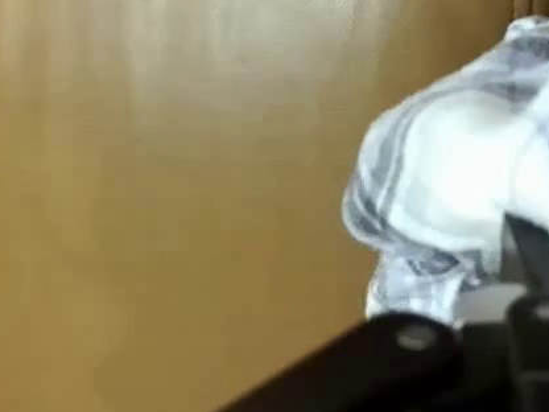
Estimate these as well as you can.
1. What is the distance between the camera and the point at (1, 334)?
I'd estimate 62.1 cm.
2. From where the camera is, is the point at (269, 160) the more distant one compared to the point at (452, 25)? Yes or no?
yes
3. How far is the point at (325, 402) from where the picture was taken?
I'd say 10.8 cm.
